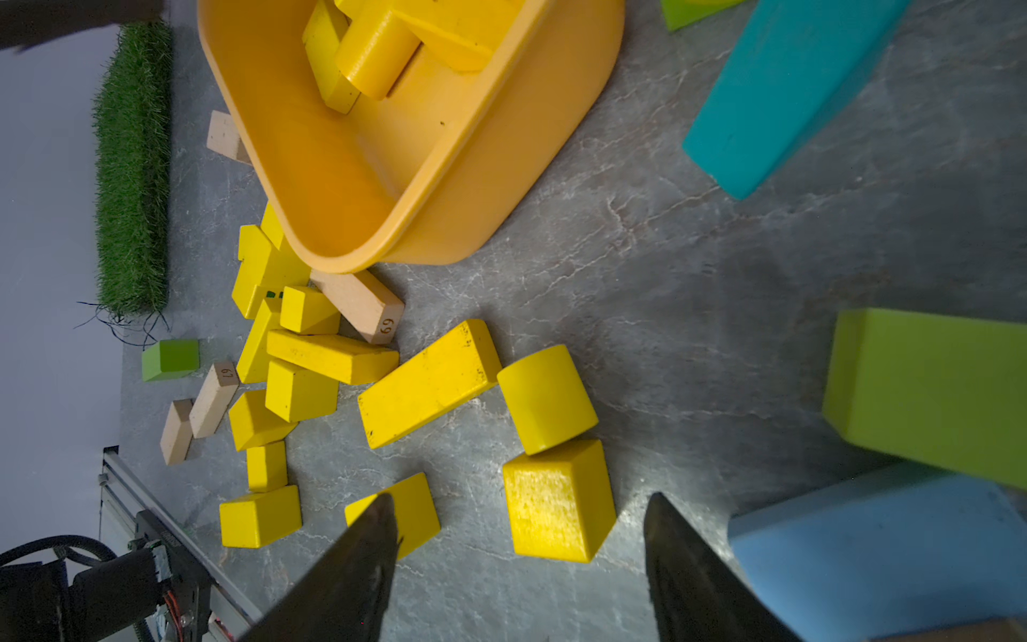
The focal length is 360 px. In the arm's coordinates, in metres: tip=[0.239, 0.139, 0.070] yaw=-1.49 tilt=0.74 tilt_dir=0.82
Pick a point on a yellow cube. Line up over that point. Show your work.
Yellow cube: at (559, 501)
Where the gripper would land: (564, 479)
Gap right in the picture ≈ -0.002 m
Gap up in the picture ≈ -0.007 m
Picture right, in the arm's axes = (cos(yaw), sin(yaw)) = (cos(-1.49), sin(-1.49)) = (0.081, -0.997)
Picture up, in the arm's axes = (-sin(yaw), cos(yaw)) = (0.997, 0.081)
Move = gap right × picture right + gap up × picture up = -0.002 × (0.081, -0.997) + (-0.007) × (0.997, 0.081) = (-0.007, 0.001) m
Target = tip + move = (0.239, 0.139) + (-0.007, 0.001) = (0.232, 0.140) m
Distance to move = √((-0.007)² + 0.001²) = 0.007 m
Lined up already (within 0.02 m)? 0.007 < 0.02, so yes
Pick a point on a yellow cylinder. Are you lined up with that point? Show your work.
Yellow cylinder: at (546, 397)
Where the gripper would land: (564, 479)
Gap right in the picture ≈ -0.008 m
Gap up in the picture ≈ 0.024 m
Picture right, in the arm's axes = (cos(yaw), sin(yaw)) = (cos(-1.49), sin(-1.49)) = (0.081, -0.997)
Picture up, in the arm's axes = (-sin(yaw), cos(yaw)) = (0.997, 0.081)
Move = gap right × picture right + gap up × picture up = -0.008 × (0.081, -0.997) + 0.024 × (0.997, 0.081) = (0.023, 0.010) m
Target = tip + move = (0.239, 0.139) + (0.023, 0.010) = (0.262, 0.149) m
Distance to move = √(0.023² + 0.010²) = 0.025 m
Lined up (within 0.02 m)? 0.025 ≥ 0.02, so no
